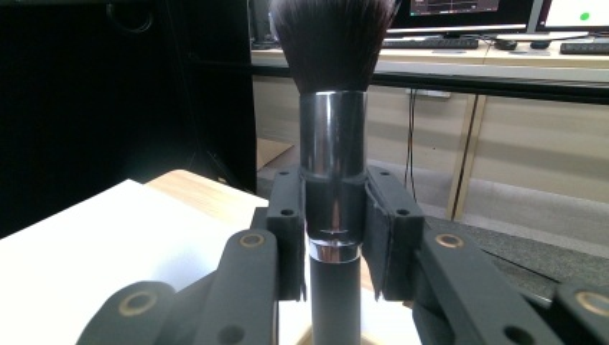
**Question:** Determine the length of the silver ferrule near (332, 111). Use centimeters. No need to be exact. Don't use digits.
**Answer:** Five centimetres.

**Question:** Please estimate how far the silver ferrule near (332, 111) lies from the brush handle near (335, 276). Use centimeters. No need to be exact. Don't use digits.
**Answer:** Five centimetres.

**Question:** Measure the width of the silver ferrule near (332, 111) from the image. Use centimeters. No need to be exact. Don't use digits.
**Answer:** Two centimetres.

**Question:** Tell me the distance from the viewpoint to the silver ferrule near (332, 111). Use centimeters. No need to be exact. Don't use digits.
**Answer:** Nine centimetres.

